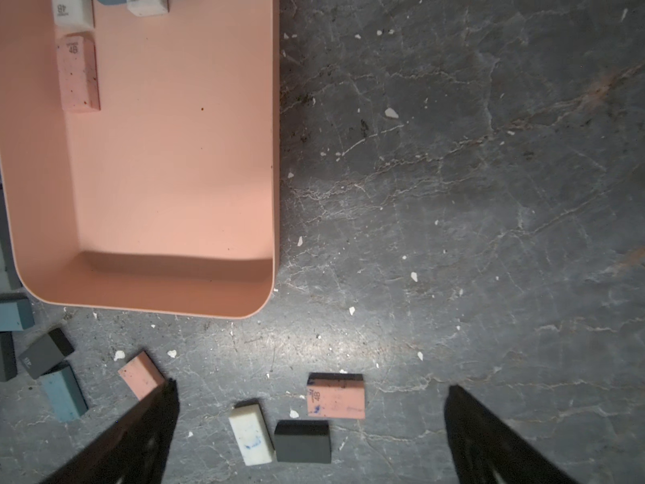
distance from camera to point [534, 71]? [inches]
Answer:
6.8 in
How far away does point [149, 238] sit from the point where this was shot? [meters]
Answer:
0.213 m
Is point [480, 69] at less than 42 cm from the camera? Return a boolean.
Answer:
true
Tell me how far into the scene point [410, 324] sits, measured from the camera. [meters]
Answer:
0.204 m
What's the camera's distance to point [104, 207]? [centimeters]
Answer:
21.2 cm
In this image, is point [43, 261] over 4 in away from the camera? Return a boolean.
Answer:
true
